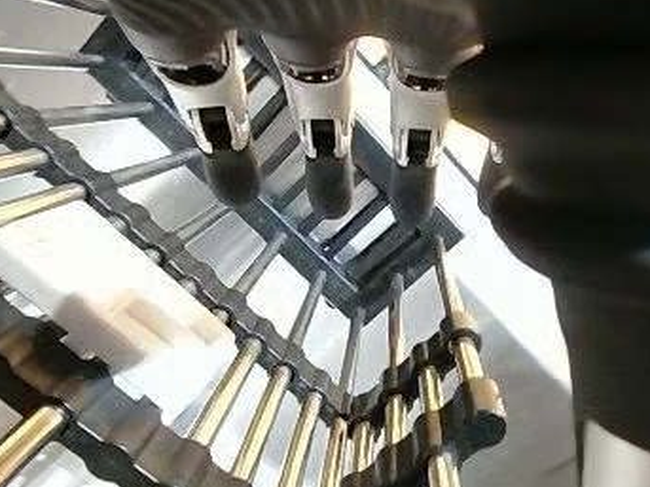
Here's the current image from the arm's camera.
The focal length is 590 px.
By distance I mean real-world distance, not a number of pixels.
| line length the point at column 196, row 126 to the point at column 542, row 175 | 10.9 cm |
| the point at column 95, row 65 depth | 34.8 cm |
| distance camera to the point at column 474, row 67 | 6.3 cm |
